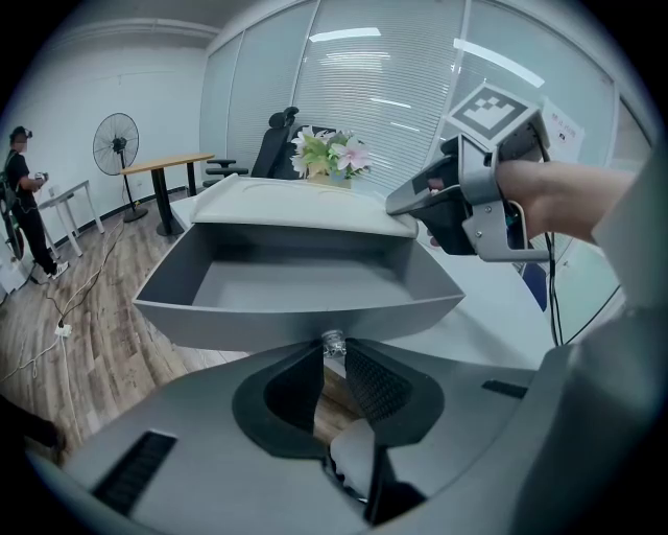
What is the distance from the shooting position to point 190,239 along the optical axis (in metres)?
0.106

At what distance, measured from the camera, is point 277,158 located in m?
0.933

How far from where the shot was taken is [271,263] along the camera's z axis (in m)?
0.167

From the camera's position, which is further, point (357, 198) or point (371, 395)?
point (357, 198)

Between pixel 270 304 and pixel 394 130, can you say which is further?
pixel 394 130

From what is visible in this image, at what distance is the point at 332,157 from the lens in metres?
0.277

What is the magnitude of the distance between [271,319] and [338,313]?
42mm

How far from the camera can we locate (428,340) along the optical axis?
5.82 inches

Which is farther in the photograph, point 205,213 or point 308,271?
point 308,271

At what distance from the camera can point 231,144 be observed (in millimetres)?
1403

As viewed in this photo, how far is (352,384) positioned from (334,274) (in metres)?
0.110

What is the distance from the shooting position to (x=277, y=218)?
0.132 meters

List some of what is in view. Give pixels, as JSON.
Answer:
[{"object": "small clear knob", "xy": [334, 344]}]

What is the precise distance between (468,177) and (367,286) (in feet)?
0.449

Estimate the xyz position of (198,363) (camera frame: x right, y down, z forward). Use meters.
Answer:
(-0.701, 0.513, 0.595)

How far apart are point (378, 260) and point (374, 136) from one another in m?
0.981

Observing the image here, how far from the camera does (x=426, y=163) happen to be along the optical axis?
72.2 cm

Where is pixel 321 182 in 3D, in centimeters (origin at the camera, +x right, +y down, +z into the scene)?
(-2.6, -19.7, 34.9)
